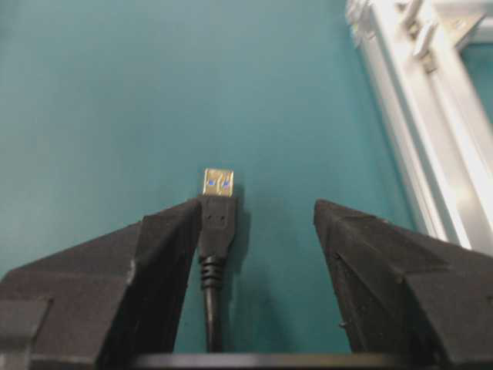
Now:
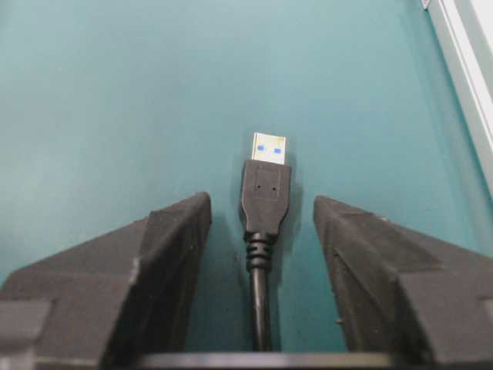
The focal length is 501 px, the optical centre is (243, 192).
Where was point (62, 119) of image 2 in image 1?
[56, 199]
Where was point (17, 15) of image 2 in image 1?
[17, 112]
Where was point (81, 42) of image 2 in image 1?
[70, 133]
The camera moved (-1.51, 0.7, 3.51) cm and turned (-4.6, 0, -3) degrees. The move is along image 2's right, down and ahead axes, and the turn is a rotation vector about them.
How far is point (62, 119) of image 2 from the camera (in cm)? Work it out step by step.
Same point in image 1: (56, 199)
Lens distortion: small
With the camera's turn undone = (56, 199) rotated by (4.6, 0, 3) degrees = (56, 149)
Disparity in y = 149 - 119 = 30 px
Pixels from centre = 149 - 192 = -43 px
Depth = (focal length × move down - pixels from centre × move ahead) / disparity = (501 × 0.7 - (-43) × 3.51) / 30 = (350.7 - (-150.93)) / 30 = 501.63 / 30 = 16.7 cm
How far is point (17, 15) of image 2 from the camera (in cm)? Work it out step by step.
Same point in image 1: (17, 112)
Lens distortion: small
With the camera's turn undone = (17, 112) rotated by (4.6, 0, 3) degrees = (19, 58)
Disparity in y = 58 - 15 = 43 px
Pixels from centre = 58 - 192 = -134 px
Depth = (focal length × move down - pixels from centre × move ahead) / disparity = (501 × 0.7 - (-134) × 3.51) / 43 = (350.7 - (-470.34)) / 43 = 821.04 / 43 = 19.1 cm
